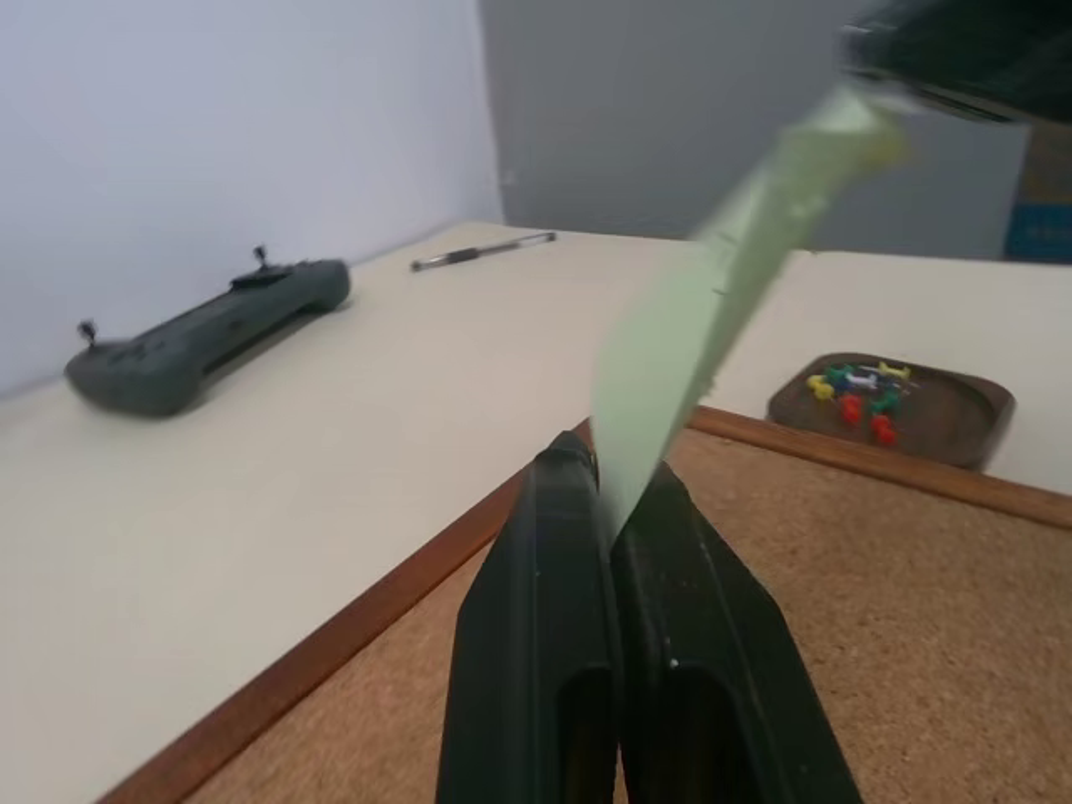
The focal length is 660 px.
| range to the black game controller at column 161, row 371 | 38.8 cm. |
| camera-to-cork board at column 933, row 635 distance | 18.5 cm. |
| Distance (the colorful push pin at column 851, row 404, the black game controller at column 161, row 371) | 37.9 cm. |
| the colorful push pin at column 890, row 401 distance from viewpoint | 29.9 cm. |
